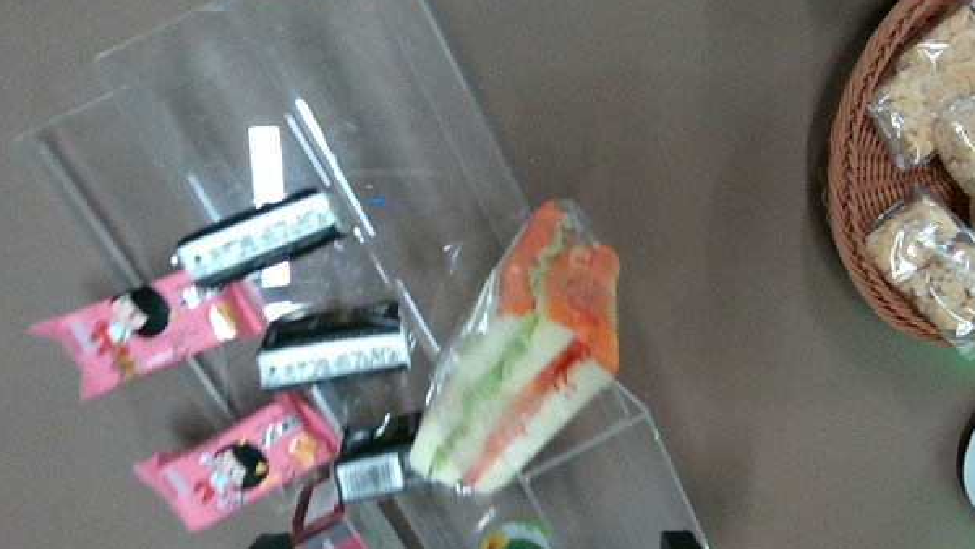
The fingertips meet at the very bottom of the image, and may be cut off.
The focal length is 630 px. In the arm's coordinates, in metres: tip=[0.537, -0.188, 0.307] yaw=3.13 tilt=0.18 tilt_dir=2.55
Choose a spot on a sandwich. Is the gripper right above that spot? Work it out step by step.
Sandwich: at (523, 352)
Going straight down, the gripper lands at: (461, 398)
Error right in the image ~ 0.021 m
Error up in the image ~ 0.027 m
Image right, in the arm's axes = (cos(yaw), sin(yaw)) = (cos(3.13), sin(3.13)) = (-1.000, 0.012)
Image up, in the arm's axes = (-sin(yaw), cos(yaw)) = (-0.012, -1.000)
Move = error right * image right + error up * image up = 0.021 * (-1.000, 0.012) + 0.027 * (-0.012, -1.000) = (-0.021, -0.027) m
Target = tip + move = (0.537, -0.188) + (-0.021, -0.027) = (0.516, -0.215) m
Length of the move = sqrt((-0.021)**2 + (-0.027)**2) = 0.034 m
Lined up (within 0.02 m)? 0.034 >= 0.02, so no
